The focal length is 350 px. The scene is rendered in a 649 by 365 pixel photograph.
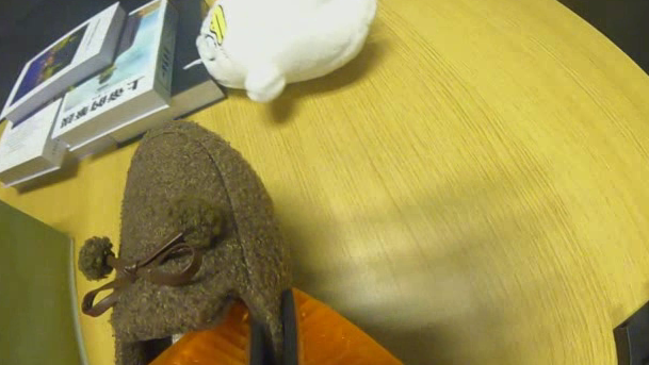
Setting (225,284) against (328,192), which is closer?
(225,284)

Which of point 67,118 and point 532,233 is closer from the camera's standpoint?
point 532,233

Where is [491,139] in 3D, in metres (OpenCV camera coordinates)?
(0.147, -0.039, 0.278)

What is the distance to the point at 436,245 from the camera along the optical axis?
255 millimetres

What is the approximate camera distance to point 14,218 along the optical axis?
0.248 metres

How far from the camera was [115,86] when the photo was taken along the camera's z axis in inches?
13.15

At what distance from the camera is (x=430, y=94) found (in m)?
0.312

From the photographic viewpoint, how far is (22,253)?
24.4 cm

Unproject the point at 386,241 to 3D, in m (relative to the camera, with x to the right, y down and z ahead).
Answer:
(0.049, 0.052, 0.266)

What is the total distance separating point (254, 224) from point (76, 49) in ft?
1.518

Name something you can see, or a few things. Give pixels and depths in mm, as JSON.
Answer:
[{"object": "brown fuzzy shoe", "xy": [191, 231], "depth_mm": 127}, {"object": "white plush toy", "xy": [292, 23], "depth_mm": 280}]

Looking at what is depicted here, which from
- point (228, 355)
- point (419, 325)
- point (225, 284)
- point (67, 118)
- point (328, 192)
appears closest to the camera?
point (228, 355)

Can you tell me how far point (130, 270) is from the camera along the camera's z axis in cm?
12.4

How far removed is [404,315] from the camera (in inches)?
9.36

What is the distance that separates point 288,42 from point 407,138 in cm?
14.4

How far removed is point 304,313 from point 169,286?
0.173 feet

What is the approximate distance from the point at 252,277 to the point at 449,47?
33.2cm

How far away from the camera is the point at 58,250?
301 millimetres
